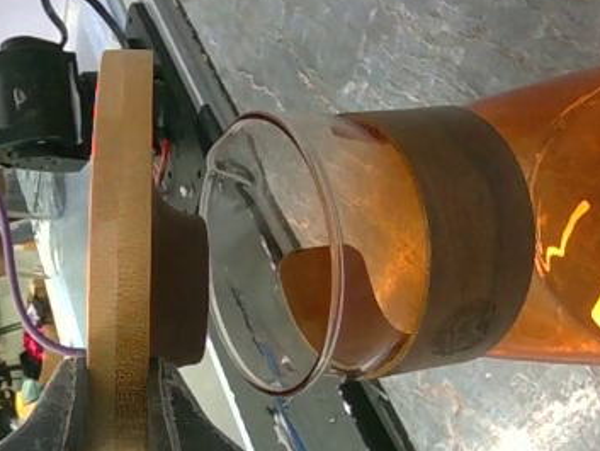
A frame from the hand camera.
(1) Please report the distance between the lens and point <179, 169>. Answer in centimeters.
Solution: That's 53.7 cm.
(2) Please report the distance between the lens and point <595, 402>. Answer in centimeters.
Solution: That's 26.8 cm.
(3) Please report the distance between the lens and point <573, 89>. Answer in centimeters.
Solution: That's 22.2 cm.
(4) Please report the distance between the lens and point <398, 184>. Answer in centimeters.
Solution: That's 17.0 cm.
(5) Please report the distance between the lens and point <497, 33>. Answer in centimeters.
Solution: That's 29.5 cm.
